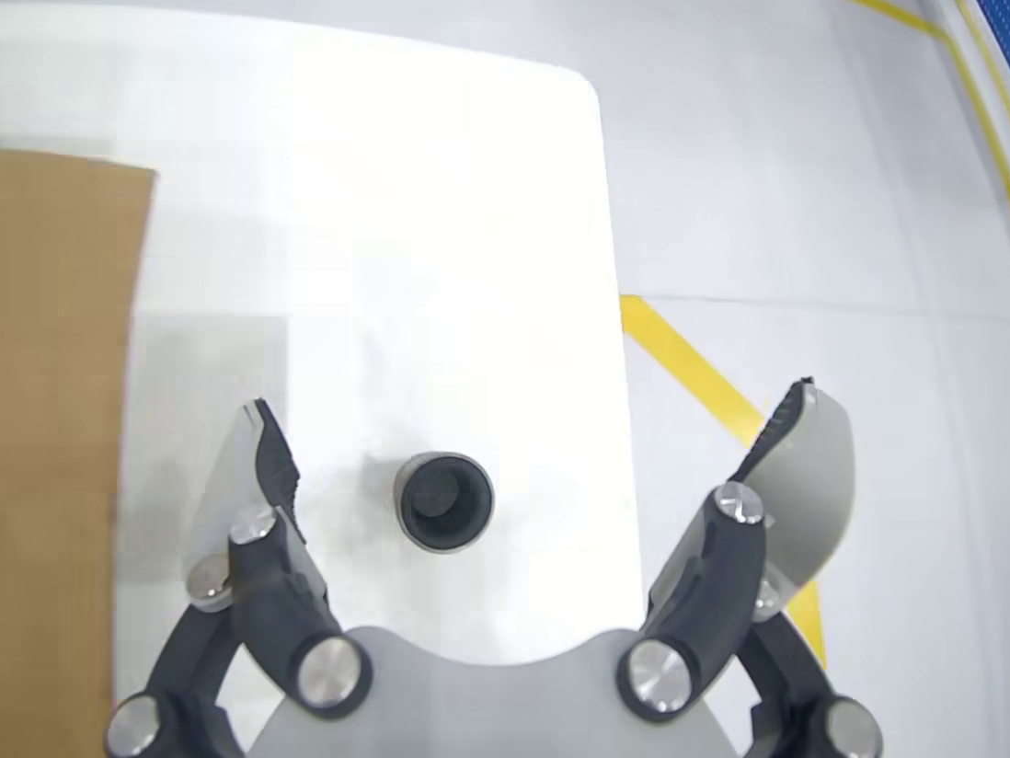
The estimated width of the cylinder is 2.0 inches.
The depth of the cylinder is 9.3 inches.
